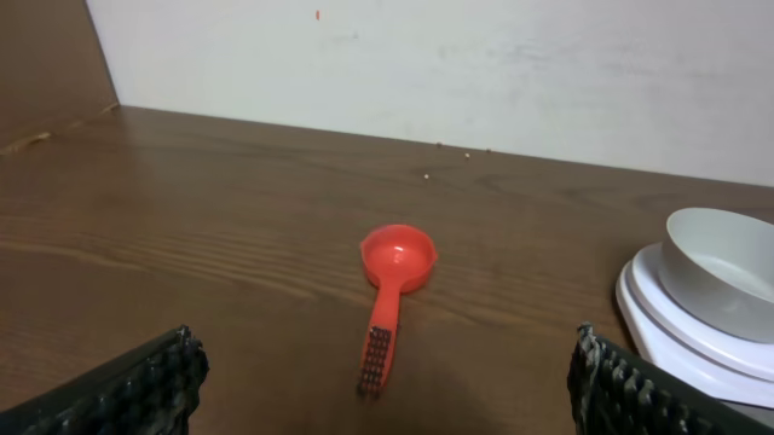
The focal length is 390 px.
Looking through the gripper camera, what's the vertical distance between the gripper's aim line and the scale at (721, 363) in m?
Should be 0.138 meters down.

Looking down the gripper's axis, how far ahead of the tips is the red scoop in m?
0.242 meters ahead.

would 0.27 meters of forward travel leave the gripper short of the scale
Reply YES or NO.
NO

